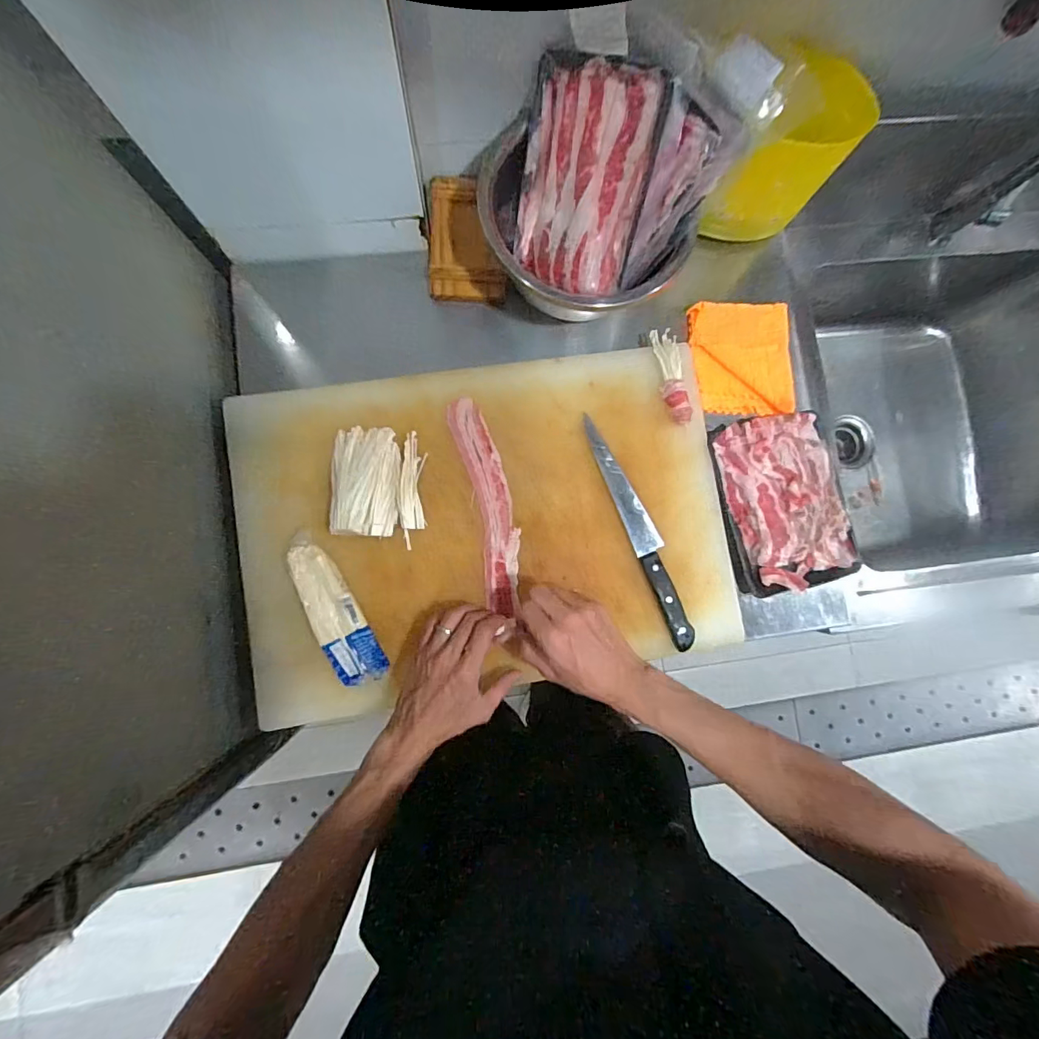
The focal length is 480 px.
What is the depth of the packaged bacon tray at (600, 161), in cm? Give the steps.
Edges: (610, 57), (566, 294)
True span across the view ≈ 27.4 cm
Span in the image = √((610 - 566)² + (294 - 57)²) = 241 px
Distance from the camera = focal length × true span / span in the image = 480 × 27.4 / 241 = 54.6 cm
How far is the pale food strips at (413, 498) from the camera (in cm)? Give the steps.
Edges: (409, 432), (411, 549)
True span across the view ≈ 14.2 cm
Span in the image = √((411 - 409)² + (549 - 432)²) = 117 px
Distance from the camera = focal length × true span / span in the image = 480 × 14.2 / 117 = 58.3 cm
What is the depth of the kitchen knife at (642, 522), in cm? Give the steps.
Edges: (590, 417), (690, 648)
True span across the view ≈ 31.3 cm
Span in the image = √((690 - 590)² + (648 - 417)²) = 252 px
Distance from the camera = focal length × true span / span in the image = 480 × 31.3 / 252 = 59.6 cm
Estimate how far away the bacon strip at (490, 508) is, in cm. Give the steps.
Edges: (467, 397), (513, 618)
True span across the view ≈ 27.7 cm
Span in the image = √((513 - 467)² + (618 - 397)²) = 226 px
Distance from the camera = focal length × true span / span in the image = 480 × 27.7 / 226 = 58.8 cm
